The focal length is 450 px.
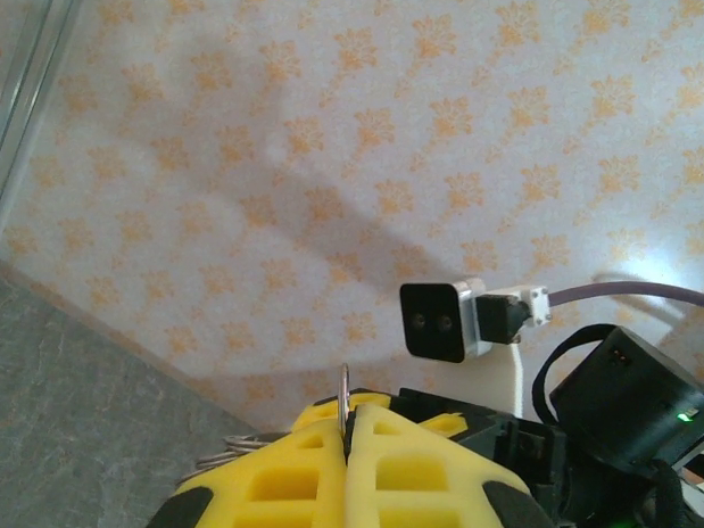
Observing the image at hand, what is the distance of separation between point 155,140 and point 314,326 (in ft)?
1.128

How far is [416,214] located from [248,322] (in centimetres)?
30.0

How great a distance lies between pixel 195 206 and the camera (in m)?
0.629

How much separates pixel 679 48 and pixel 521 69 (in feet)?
0.563

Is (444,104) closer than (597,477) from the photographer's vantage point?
No

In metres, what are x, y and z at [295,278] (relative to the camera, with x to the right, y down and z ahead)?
(-0.083, 0.021, 0.649)

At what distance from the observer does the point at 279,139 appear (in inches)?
23.21

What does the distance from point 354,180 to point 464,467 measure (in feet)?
1.801

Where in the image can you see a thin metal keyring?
(344, 385)

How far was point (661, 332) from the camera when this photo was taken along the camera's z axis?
0.625 meters

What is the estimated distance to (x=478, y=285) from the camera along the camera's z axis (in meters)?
0.228

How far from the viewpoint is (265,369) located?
702 millimetres

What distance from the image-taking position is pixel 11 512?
413 millimetres

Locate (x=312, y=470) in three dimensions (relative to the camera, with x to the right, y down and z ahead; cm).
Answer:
(-0.6, 3.3, 7.0)

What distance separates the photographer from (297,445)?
0.250 ft

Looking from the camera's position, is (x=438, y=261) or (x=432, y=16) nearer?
(x=432, y=16)

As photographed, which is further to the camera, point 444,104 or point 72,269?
point 72,269

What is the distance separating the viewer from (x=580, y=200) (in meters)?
0.579
